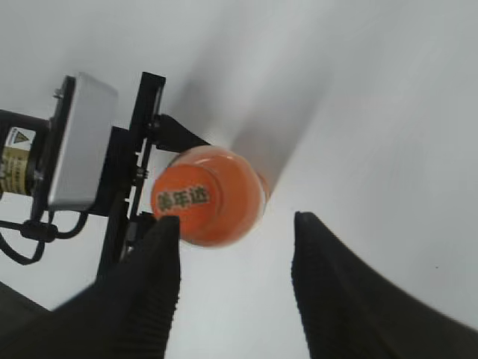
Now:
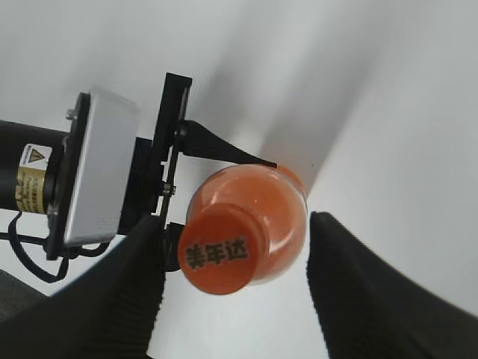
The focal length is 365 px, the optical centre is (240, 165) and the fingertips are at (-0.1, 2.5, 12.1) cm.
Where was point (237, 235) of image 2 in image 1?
[199, 184]
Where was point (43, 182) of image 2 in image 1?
[26, 162]
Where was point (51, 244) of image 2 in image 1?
[36, 205]
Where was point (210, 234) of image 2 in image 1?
[177, 183]
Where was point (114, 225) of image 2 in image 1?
[93, 192]
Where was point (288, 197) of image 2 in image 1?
[247, 175]
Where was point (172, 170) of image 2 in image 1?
[145, 157]
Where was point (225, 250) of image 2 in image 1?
[189, 196]
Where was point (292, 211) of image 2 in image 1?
[250, 187]
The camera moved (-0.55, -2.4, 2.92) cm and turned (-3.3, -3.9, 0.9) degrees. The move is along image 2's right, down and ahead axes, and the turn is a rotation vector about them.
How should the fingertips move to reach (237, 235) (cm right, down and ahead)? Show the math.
Match in image 1: (199, 184)
Lens distortion: small
Corrected for the turn = (199, 184) rotated by (3.3, 3.9, -0.9) degrees = (224, 163)
Shift in y = 163 − 235 = -72 px
Pixels from centre = 163 − 165 = -2 px
Depth = (focal length × move down − pixels from centre × move ahead) / shift = (365 × (-2.4) − (-2) × 2.92) / (-72) = (-876 − (-5.84)) / (-72) = -870.16 / (-72) = 12.1 cm
Right of the camera = (x − centre x) × depth / focal length = (237 − 240) × 12.1 / 365 = -0.1 cm
Down from the camera = (y − centre y) × depth / focal length = (235 − 165) × 12.1 / 365 = 2.3 cm
From the fingertips = (right, down, depth) − fingertips = (-0.1, 2.3, 12.1) − (-0.1, 2.5, 12.1) = (0.0, -0.2, 0.0) cm
Would the fingertips close on that exact spot? yes
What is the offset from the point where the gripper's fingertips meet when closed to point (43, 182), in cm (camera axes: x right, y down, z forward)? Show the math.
Match in image 1: (26, 162)
Lens distortion: small
Corrected for the turn = (26, 162) rotated by (3.3, 3.9, -0.9) degrees = (58, 144)
Shift in y = 144 − 182 = -38 px
Pixels from centre = 144 − 165 = -21 px
Depth = (focal length × move down − pixels from centre × move ahead) / shift = (365 × (-2.4) − (-21) × 2.92) / (-38) = (-876 − (-61.32)) / (-38) = -814.68 / (-38) = 21.4 cm
Right of the camera ≈ -11.4 cm
Down from the camera ≈ 1.0 cm
From the fingertips = (right, down, depth) − fingertips = (-11.4, 1.0, 21.4) − (-0.1, 2.5, 12.1) = (-11.3, -1.5, 9.3) cm
Would the fingertips close on that exact spot? no
